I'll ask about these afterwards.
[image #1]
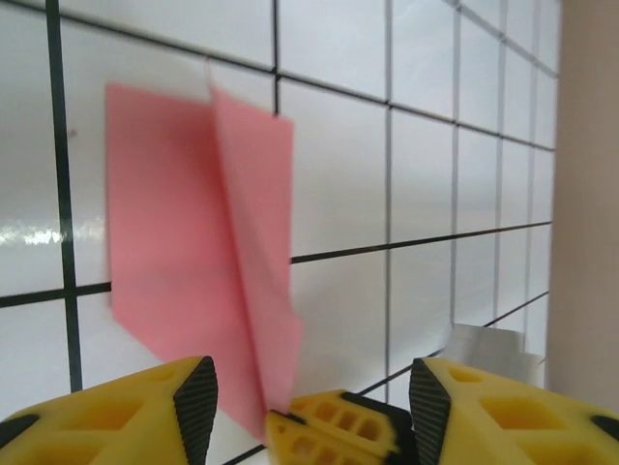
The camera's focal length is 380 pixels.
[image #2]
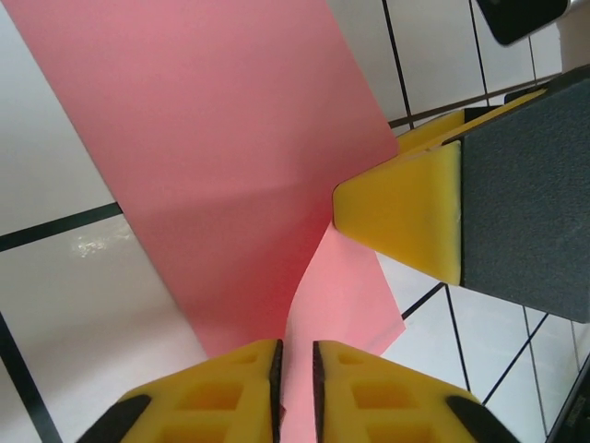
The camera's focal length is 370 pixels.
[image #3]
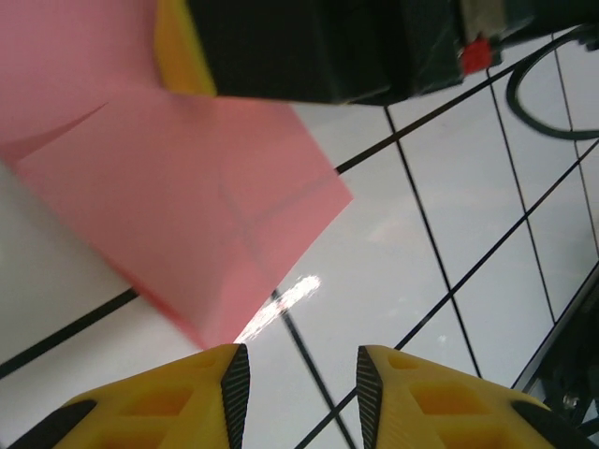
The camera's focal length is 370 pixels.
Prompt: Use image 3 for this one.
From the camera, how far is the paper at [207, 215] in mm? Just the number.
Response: 142

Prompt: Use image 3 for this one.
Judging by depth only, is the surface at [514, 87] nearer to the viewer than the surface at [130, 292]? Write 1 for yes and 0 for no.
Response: 0

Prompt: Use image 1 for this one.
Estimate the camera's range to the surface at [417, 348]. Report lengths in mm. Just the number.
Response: 312

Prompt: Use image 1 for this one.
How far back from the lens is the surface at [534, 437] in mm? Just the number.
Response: 57

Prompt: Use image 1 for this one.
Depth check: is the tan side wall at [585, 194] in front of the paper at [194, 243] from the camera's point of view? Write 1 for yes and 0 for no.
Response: 0

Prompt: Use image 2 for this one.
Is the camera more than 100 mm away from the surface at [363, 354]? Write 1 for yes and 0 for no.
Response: 0

